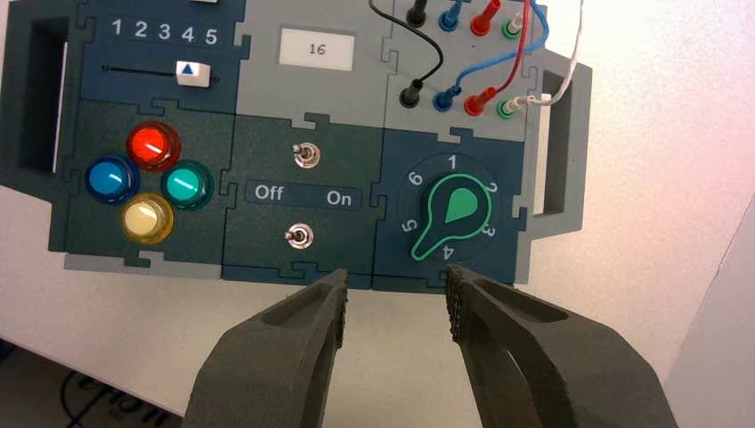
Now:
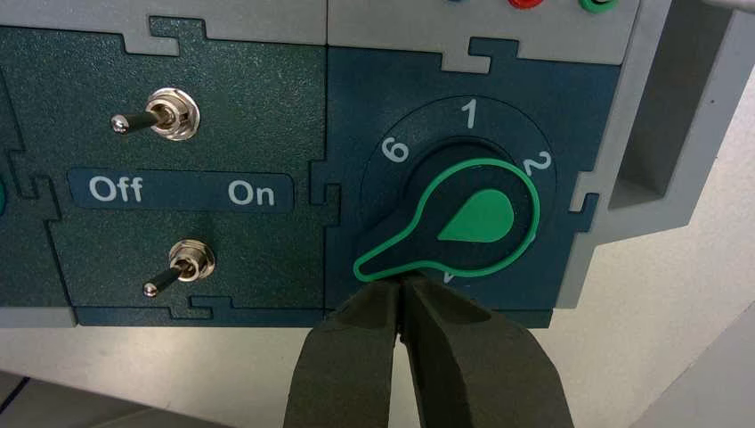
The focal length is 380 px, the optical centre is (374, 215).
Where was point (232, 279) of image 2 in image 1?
[320, 251]
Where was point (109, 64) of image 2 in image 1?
[283, 132]
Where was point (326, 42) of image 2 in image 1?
[383, 126]
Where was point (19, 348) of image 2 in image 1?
[113, 356]
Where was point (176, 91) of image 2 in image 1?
[311, 144]
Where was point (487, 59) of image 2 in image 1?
[459, 136]
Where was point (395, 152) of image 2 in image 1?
[415, 179]
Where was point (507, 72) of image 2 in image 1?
[469, 143]
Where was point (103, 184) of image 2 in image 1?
[263, 189]
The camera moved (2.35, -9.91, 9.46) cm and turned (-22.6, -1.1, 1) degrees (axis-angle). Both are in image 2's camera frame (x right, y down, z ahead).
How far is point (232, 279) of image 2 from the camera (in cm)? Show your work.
Match in image 1: (320, 251)
Lens distortion: small
Corrected for the turn = (320, 251) rotated by (22.6, 1.1, -1) degrees = (325, 99)
Parallax in y = 99 - 279 = -180 px
Pixels from centre = 99 - 215 = -116 px
Depth = (focal length · move down - pixels from centre · move ahead) / parallax = (380 · (-9.91) - (-116) · 9.46) / (-180) = (-3765.8 - (-1097.36)) / (-180) = -2668.44 / (-180) = 14.8 cm
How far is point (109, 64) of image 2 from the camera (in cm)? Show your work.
Match in image 1: (283, 132)
Lens distortion: small
Corrected for the turn = (283, 132) rotated by (22.6, 1.1, -1) degrees = (271, -47)
Parallax in x = 271 - 109 = 162 px
Pixels from centre = 271 - 374 = -103 px
Depth = (focal length · move right - pixels from centre · move ahead) / parallax = (380 · 2.35 - (-103) · 9.46) / 162 = (893 - (-974.38)) / 162 = 1867.38 / 162 = 11.5 cm
